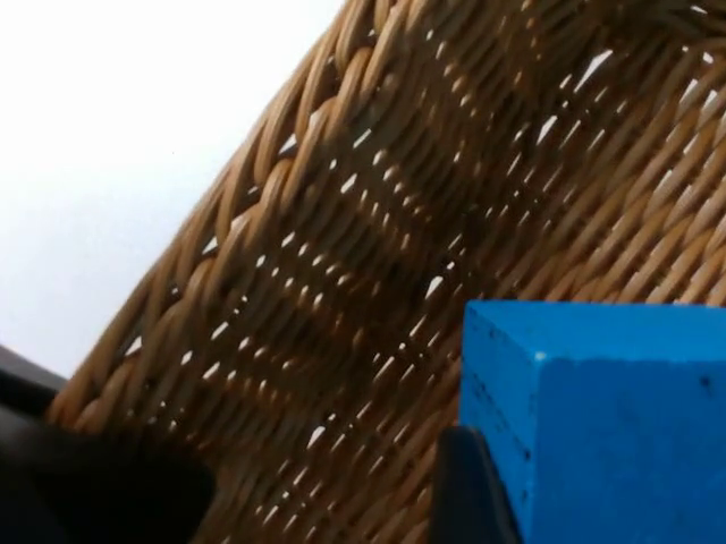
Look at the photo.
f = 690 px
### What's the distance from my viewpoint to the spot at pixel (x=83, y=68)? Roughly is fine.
27 cm

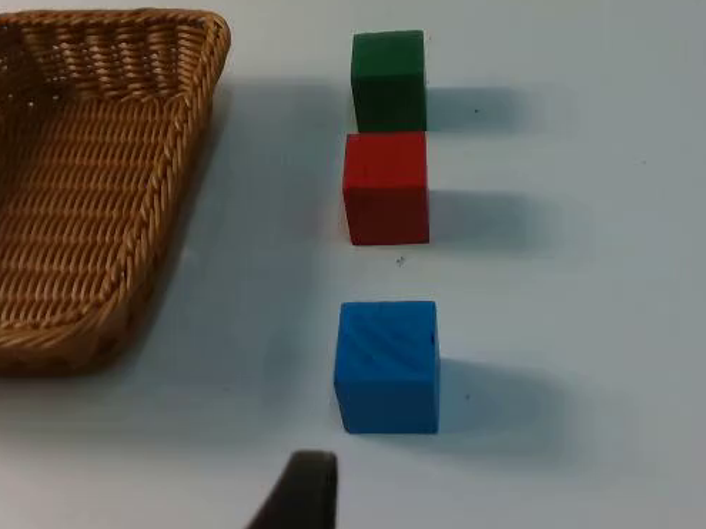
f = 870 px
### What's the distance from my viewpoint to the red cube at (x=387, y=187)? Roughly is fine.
50 cm

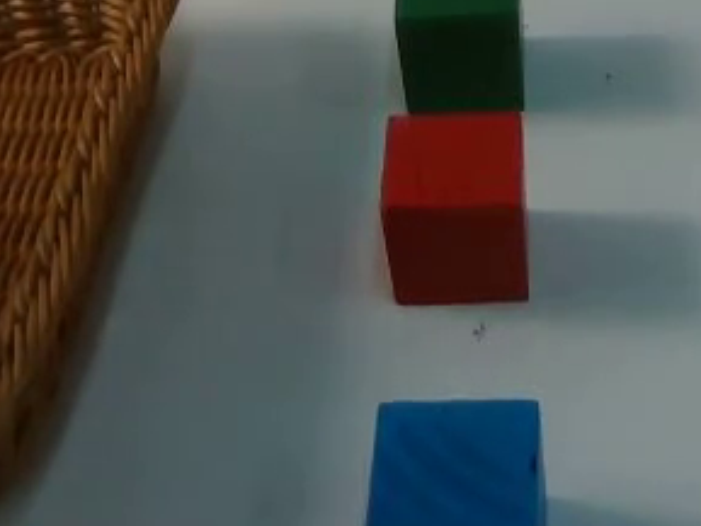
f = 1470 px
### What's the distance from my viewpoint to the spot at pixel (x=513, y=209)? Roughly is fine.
50 cm

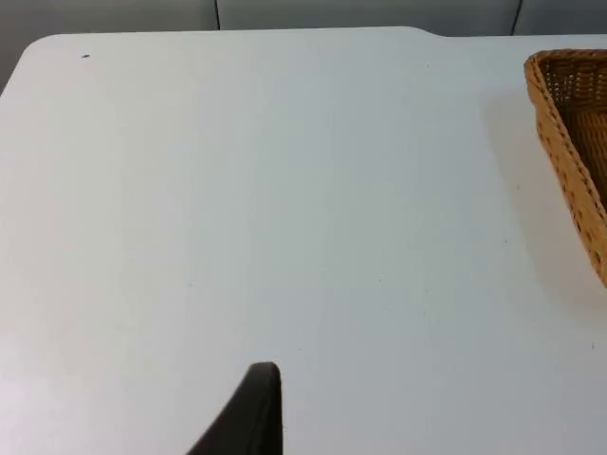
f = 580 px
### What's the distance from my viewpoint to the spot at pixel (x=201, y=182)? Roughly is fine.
58 cm

